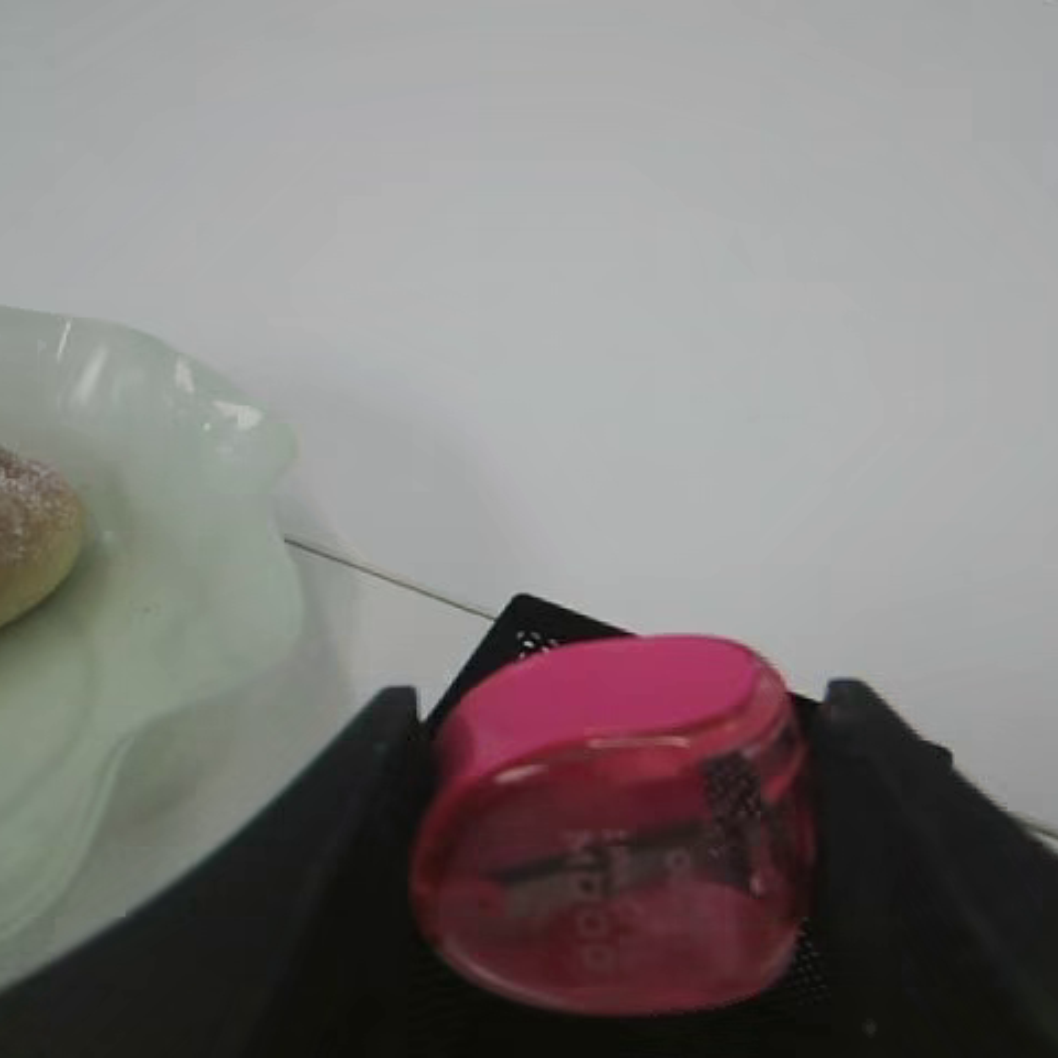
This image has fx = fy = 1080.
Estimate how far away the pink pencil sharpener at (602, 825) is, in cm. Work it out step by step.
True size ≈ 3.9 cm
Endpoints: (422, 825), (812, 825)
Apparent size = 812 - 422 = 390 px
Depth = focal length · true size / apparent size = 1080 · 3.9 / 390 = 10.8 cm
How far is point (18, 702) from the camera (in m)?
0.294
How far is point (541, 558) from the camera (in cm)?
33.4
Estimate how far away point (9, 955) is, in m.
0.242
